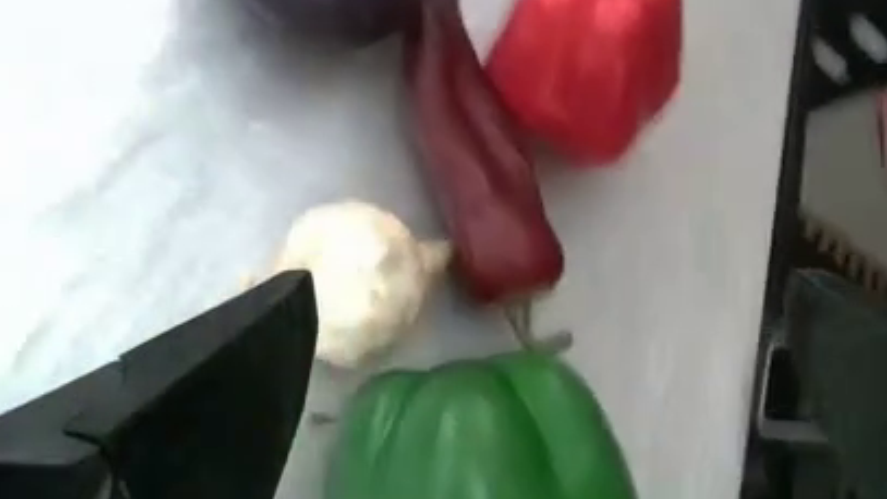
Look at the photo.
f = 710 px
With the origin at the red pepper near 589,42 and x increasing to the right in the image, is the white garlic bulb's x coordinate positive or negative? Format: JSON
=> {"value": "negative"}
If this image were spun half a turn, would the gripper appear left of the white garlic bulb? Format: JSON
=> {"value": "yes"}
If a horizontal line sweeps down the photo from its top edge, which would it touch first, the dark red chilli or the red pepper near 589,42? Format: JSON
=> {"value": "the red pepper"}
